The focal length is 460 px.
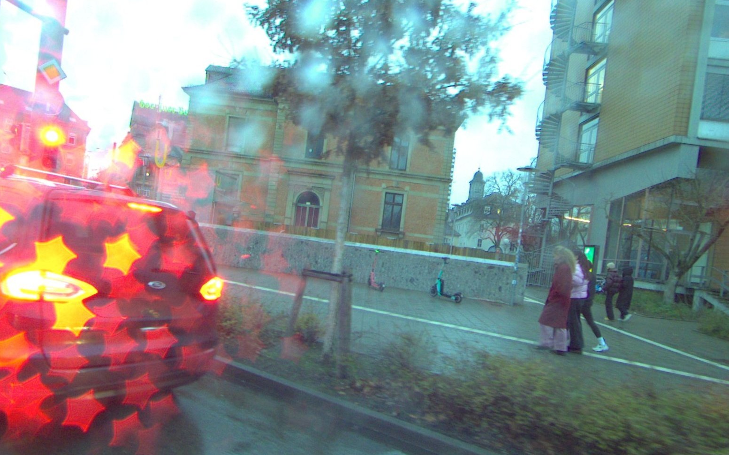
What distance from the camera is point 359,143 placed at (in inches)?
230

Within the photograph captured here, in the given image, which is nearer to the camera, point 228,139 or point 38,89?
point 38,89

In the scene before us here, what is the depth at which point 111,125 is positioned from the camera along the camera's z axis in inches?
410

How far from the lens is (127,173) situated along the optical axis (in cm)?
1070

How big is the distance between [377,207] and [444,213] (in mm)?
4818

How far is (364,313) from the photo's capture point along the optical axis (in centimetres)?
963

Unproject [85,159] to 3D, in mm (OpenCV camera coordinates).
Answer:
(-6298, -1491, 10232)

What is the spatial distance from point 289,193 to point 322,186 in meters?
2.41

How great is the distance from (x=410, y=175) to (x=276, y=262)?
19293 mm

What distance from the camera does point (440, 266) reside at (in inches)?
613

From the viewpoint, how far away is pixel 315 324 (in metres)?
6.53

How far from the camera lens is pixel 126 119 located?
10.6 meters

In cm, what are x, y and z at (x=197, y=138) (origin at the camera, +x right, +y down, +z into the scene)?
(-1258, -642, 3453)

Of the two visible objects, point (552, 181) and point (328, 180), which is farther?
point (328, 180)

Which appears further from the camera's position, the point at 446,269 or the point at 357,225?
the point at 357,225

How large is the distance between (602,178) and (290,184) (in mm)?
20214

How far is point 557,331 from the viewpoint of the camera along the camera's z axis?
786 centimetres

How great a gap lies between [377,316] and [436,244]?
2110 cm

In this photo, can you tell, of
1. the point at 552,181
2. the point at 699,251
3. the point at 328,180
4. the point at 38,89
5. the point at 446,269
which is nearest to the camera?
the point at 38,89

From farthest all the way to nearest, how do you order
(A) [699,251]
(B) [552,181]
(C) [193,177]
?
1. (B) [552,181]
2. (C) [193,177]
3. (A) [699,251]

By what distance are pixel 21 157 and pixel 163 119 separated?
304cm

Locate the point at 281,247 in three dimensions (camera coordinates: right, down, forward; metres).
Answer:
(-2.99, 0.68, 16.45)

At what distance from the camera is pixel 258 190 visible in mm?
34305
